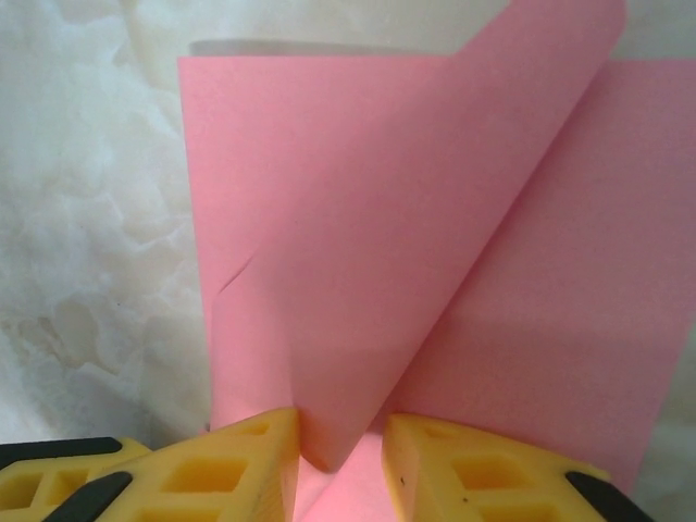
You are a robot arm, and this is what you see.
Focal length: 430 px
- From this vantage point, how far off is pixel x=151, y=244?
(a) 111 millimeters (b) 17 millimeters (c) 32 millimeters (d) 60 millimeters
- a
- From this vantage point, how far off is pixel x=662, y=433?
(a) 41 millimeters (b) 64 millimeters
- b
- Ranking pixel x=346, y=402 and pixel x=426, y=79 by distance from the camera, which comes out farther?
(a) pixel x=426, y=79 (b) pixel x=346, y=402
- b
- Which object has the greater depth, pixel x=102, y=74 or pixel x=448, y=250?
(a) pixel x=448, y=250 (b) pixel x=102, y=74
- b
- Pixel x=634, y=97: less than 79 millimeters from camera?
(a) No (b) Yes
- b
- Please determine how far apart pixel x=426, y=79 and pixel x=346, y=402 are.
(a) 186 millimeters (b) 108 millimeters (c) 62 millimeters (d) 321 millimeters
- c
- How far is pixel x=662, y=433 to pixel x=448, y=250?
(a) 78 millimeters (b) 42 millimeters
- b
